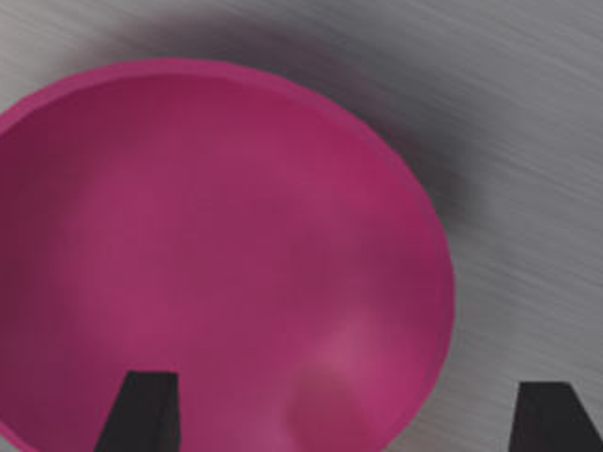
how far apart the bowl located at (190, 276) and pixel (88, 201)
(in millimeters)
30

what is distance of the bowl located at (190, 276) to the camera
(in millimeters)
175

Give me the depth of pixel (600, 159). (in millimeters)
164

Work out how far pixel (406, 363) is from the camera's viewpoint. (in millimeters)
169

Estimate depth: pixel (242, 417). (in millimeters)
188

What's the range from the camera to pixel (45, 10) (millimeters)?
149

